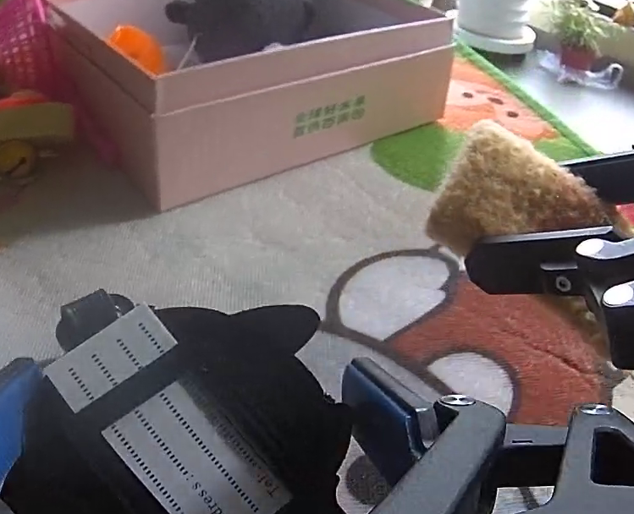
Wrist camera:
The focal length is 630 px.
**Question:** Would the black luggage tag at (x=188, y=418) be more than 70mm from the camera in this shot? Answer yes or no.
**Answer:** Yes

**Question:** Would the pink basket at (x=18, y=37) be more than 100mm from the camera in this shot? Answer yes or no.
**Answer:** Yes

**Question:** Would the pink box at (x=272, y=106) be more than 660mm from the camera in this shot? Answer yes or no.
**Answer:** No

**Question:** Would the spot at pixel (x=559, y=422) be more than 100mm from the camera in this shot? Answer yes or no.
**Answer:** Yes

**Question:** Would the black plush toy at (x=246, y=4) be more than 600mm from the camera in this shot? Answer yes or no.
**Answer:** No

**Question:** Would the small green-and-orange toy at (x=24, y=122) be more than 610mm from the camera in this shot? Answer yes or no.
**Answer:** No

